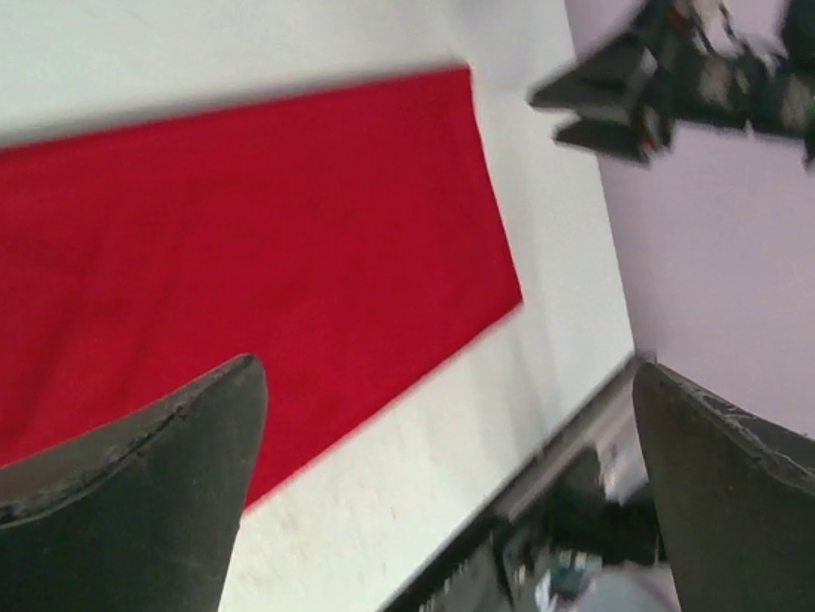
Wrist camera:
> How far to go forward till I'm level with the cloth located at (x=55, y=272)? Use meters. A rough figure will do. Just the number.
0.13
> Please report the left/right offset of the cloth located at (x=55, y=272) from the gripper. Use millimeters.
197 to the left
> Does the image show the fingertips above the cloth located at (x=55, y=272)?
no
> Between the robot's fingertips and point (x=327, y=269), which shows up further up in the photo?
point (x=327, y=269)
